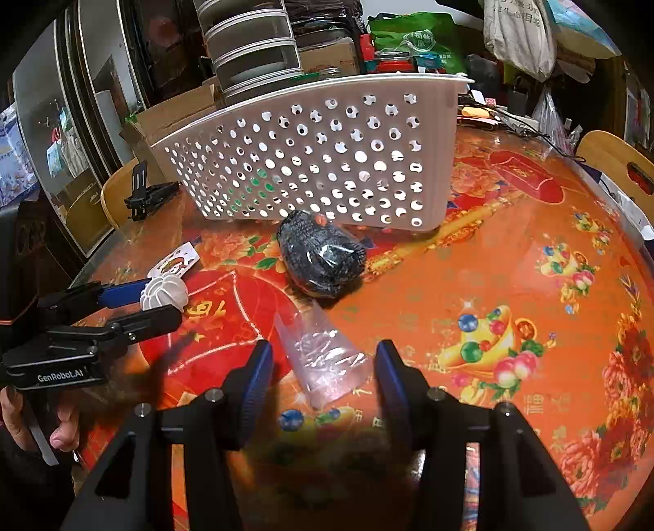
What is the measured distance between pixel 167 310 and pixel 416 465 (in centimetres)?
17.4

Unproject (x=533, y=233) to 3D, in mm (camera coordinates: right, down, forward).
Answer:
(194, -44, 170)

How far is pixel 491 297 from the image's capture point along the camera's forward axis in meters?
0.142

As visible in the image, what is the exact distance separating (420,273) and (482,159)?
262 millimetres

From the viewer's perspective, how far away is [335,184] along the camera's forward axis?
172 millimetres

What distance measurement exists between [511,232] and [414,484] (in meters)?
0.209

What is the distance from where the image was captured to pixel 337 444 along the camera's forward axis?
4.22 inches

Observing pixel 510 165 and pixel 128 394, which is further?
pixel 510 165

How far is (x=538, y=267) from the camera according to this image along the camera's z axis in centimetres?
14.5

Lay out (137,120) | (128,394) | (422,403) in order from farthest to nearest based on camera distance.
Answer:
(137,120) > (128,394) > (422,403)

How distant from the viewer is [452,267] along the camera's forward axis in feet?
0.546

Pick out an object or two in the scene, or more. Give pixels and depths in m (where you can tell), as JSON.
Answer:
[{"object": "glossy red-orange floral cover", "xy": [510, 286], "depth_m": 0.143}, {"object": "clear plastic bag", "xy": [327, 359]}]

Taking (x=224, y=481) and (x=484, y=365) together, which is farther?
(x=484, y=365)

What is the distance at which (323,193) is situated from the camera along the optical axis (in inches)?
7.21

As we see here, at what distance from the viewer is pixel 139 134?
352 millimetres

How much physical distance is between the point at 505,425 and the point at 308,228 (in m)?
0.146

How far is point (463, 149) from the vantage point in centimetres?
31.4

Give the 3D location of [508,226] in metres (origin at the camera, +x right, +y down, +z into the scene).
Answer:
(0.170, -0.051, 0.182)
